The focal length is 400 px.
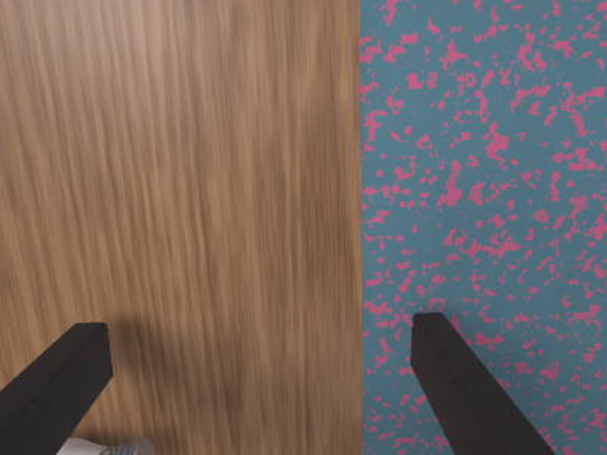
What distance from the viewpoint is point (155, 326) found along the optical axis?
146 mm

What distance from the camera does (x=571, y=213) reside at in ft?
0.454

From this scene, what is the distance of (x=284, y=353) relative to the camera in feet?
0.490

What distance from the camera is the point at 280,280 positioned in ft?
0.466

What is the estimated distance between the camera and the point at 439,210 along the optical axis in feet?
0.451

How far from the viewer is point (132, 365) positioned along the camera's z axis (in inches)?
5.89

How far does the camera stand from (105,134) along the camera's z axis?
12.9cm

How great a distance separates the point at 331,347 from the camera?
0.149 m

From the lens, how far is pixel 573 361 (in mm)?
153
